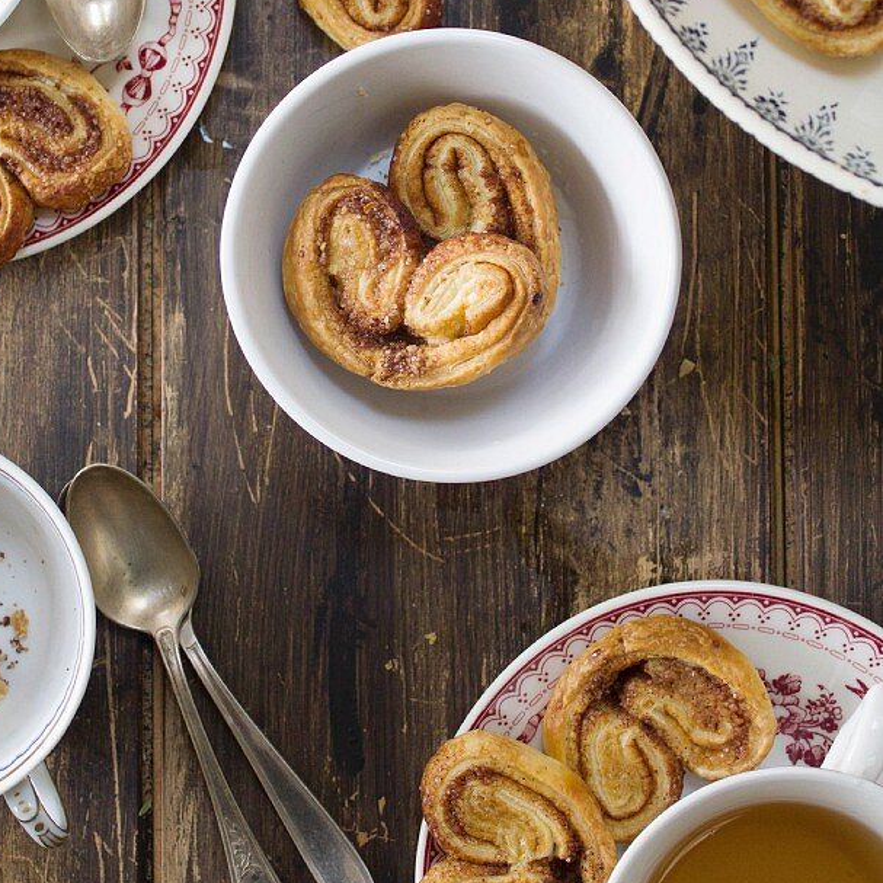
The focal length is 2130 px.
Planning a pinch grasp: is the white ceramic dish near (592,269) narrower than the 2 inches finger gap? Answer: No.
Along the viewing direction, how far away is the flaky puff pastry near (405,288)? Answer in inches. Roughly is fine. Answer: 21 inches.
